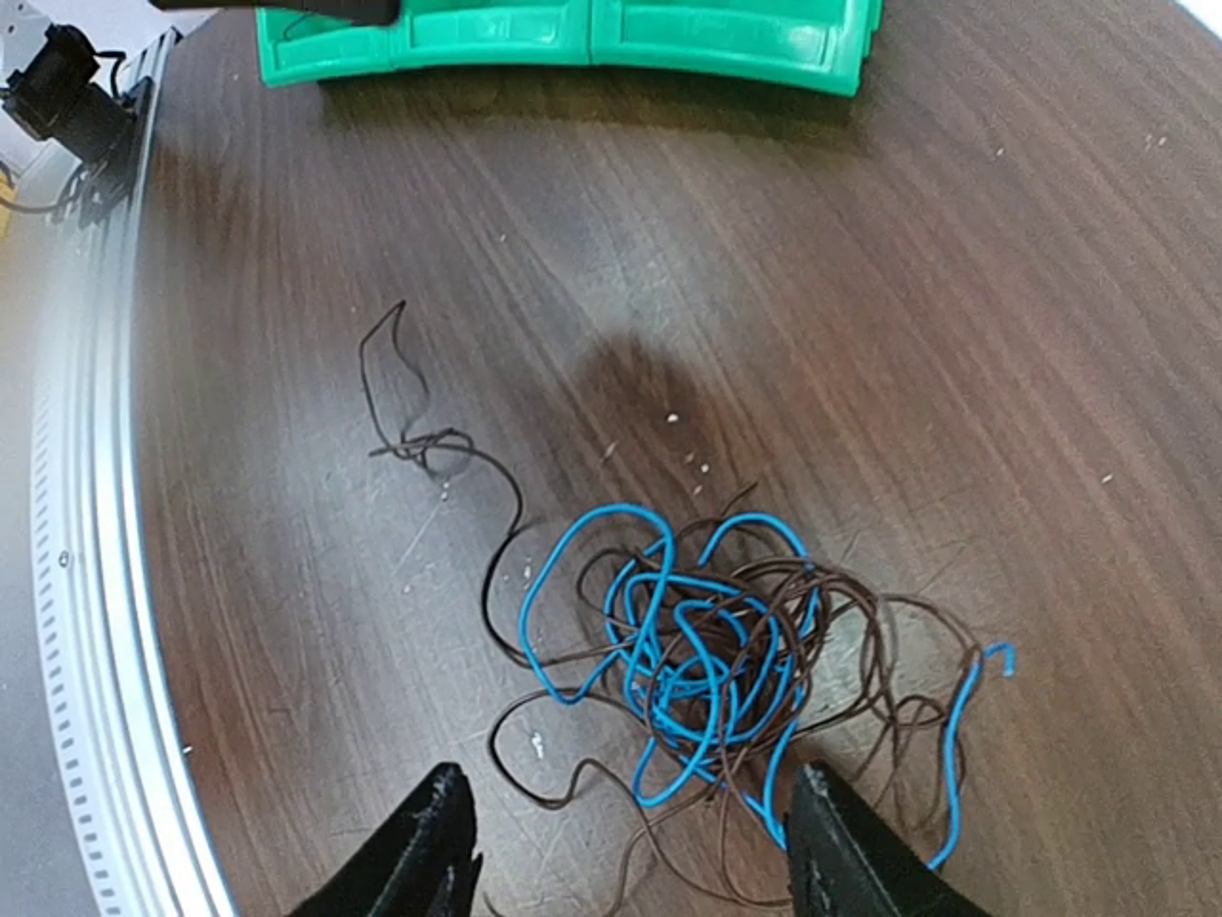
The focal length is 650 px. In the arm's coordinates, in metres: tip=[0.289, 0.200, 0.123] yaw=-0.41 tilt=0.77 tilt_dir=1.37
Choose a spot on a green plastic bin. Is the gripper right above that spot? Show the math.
Green plastic bin: pixel (799, 42)
Going straight down, the gripper lands at: (698, 738)
Offset right in the picture ≈ 0.063 m
Offset up in the picture ≈ 0.254 m
Picture right, in the arm's axes = (cos(yaw), sin(yaw)) = (cos(-0.41), sin(-0.41)) = (0.917, -0.399)
Picture up, in the arm's axes = (-sin(yaw), cos(yaw)) = (0.399, 0.917)
Move = offset right * picture right + offset up * picture up = 0.063 * (0.917, -0.399) + 0.254 * (0.399, 0.917) = (0.159, 0.208) m
Target = tip + move = (0.289, 0.200) + (0.159, 0.208) = (0.448, 0.408) m
Distance to move = sqrt(0.159^2 + 0.208^2) = 0.262 m
Lined up (within 0.02 m)? 0.262 >= 0.02, so no
